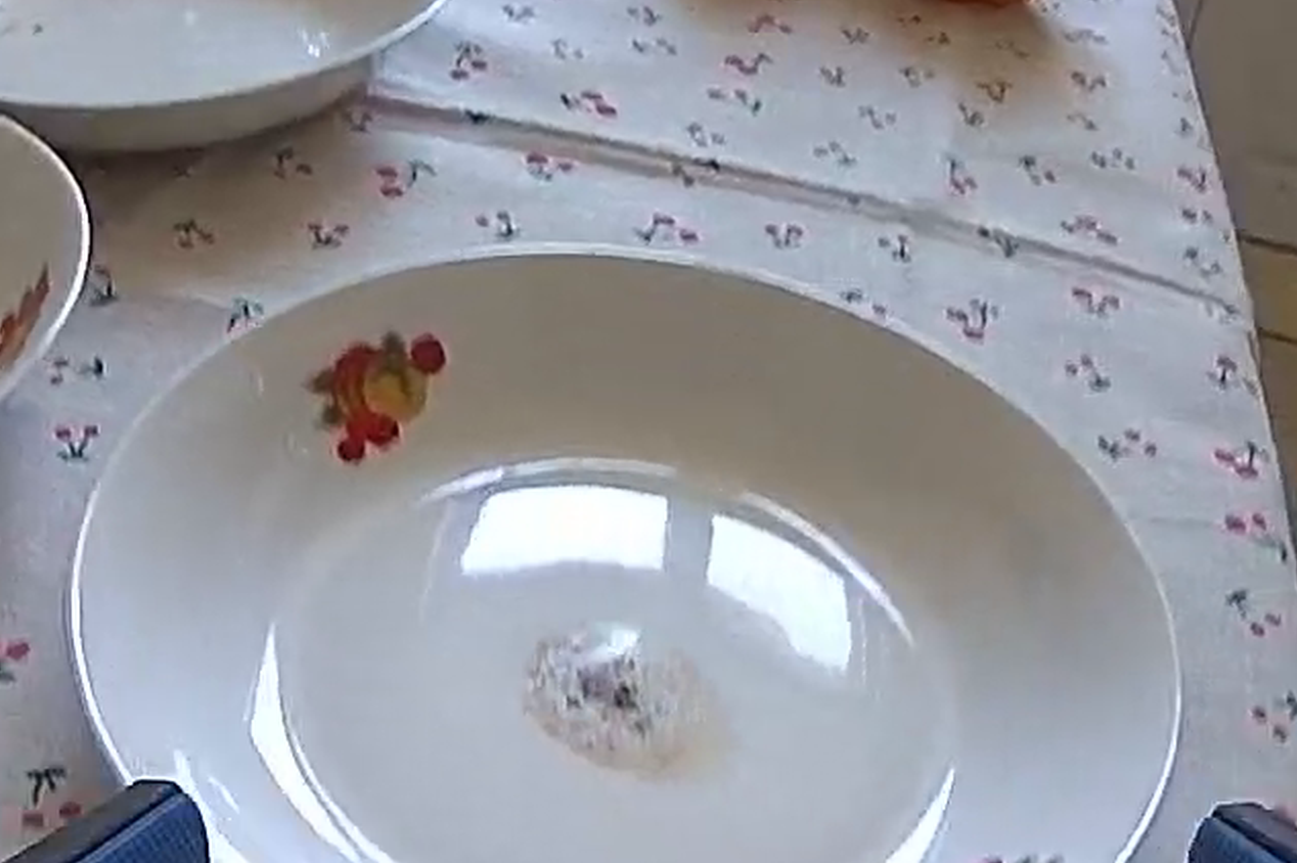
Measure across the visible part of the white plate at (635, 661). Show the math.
Actual size ≈ 17.6 cm
Opposite edges: (82, 532), (1165, 778)
Size in the image = sqrt((1165 - 82)^2 + (778 - 532)^2) = 1111 px
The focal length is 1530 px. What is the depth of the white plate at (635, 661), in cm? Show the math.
Depth = focal length * actual size / size in the image = 1530 * 17.6 / 1111 = 24.2 cm
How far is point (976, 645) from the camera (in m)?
0.268
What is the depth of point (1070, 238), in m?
0.427
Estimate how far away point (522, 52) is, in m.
0.460
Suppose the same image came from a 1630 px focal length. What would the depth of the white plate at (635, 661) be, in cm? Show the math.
Depth = focal length * actual size / size in the image = 1630 * 17.6 / 1111 = 25.8 cm
